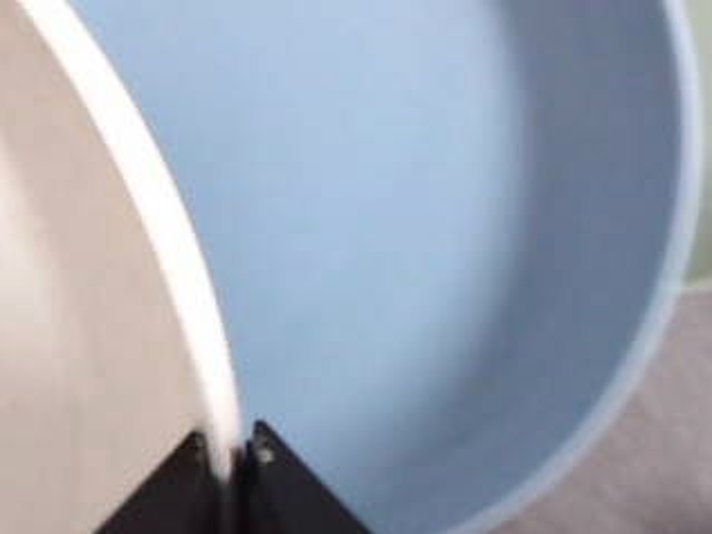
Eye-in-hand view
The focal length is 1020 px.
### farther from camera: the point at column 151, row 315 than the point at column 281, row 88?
no

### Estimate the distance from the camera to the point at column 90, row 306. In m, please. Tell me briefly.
Estimated at 0.146 metres.

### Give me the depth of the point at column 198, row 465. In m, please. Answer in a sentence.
It's 0.114 metres away.

